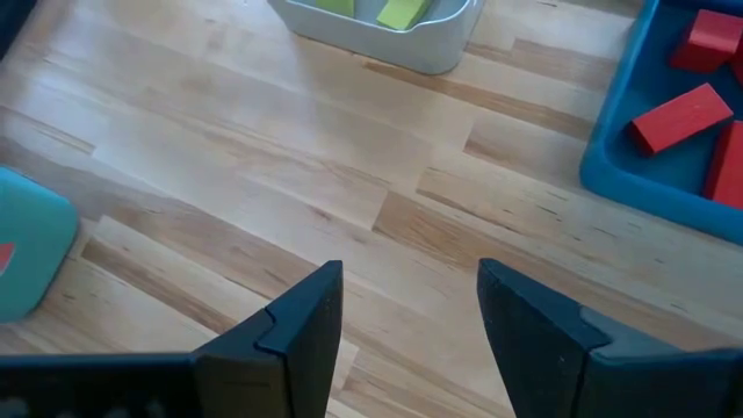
Prompt: How far is the orange-red block at <698, 109> laterally from where the fingertips are? [centimetres]
Response: Right 22.4 cm

Prompt: What's the move from fingertips to the dark red block at <708, 47>, per gripper axis? [centimetres]
Response: Right 22.8 cm, up 7.1 cm and forward 20.0 cm

Prompt: aim check on the yellow-green block at <406, 17>, tolerance 4.4 cm
(yes/no)
Response: No

Prompt: how far forward must the claw go to be level with the yellow-green block at <406, 17>
[centimetres]
Response: Roughly 27.4 cm

